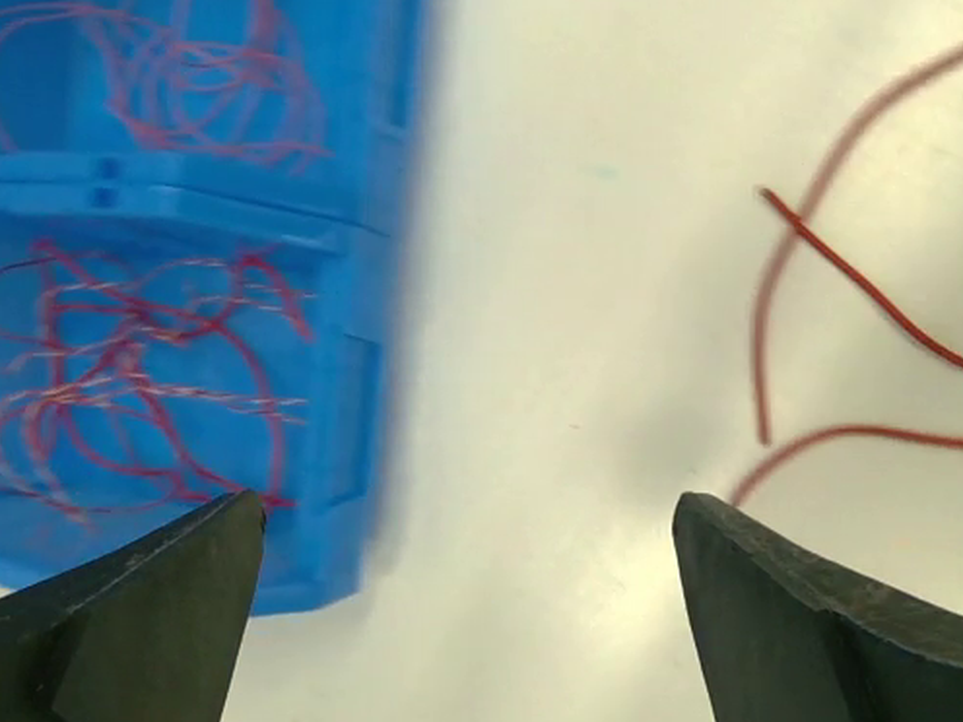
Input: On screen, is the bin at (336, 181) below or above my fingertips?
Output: The bin at (336, 181) appears above the fingertips in the image.
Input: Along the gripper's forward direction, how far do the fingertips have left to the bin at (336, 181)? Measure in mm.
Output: Approx. 173 millimeters.
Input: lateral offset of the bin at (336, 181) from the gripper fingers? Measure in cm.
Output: 5.5 centimeters to the left or so.
